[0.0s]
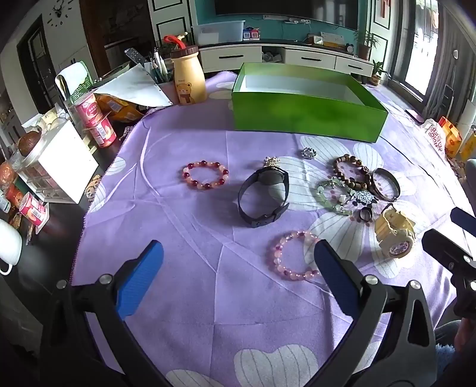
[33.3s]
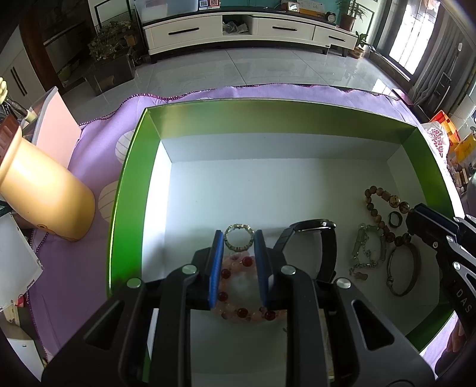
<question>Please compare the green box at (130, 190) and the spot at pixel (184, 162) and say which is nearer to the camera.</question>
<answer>the green box at (130, 190)</answer>
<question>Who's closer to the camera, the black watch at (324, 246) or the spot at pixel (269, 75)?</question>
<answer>the black watch at (324, 246)</answer>
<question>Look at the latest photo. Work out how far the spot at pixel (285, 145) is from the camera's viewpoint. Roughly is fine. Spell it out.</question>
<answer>sixteen centimetres</answer>
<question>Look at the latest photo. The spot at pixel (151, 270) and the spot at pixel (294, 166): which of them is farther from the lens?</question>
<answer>the spot at pixel (294, 166)</answer>
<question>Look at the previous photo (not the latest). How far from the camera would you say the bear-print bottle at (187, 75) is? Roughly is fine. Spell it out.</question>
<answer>thirty-three centimetres</answer>
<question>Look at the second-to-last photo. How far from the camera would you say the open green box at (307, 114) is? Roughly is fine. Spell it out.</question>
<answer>twenty-six centimetres</answer>
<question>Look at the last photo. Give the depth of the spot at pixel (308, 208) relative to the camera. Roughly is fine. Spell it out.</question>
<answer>sixteen centimetres</answer>
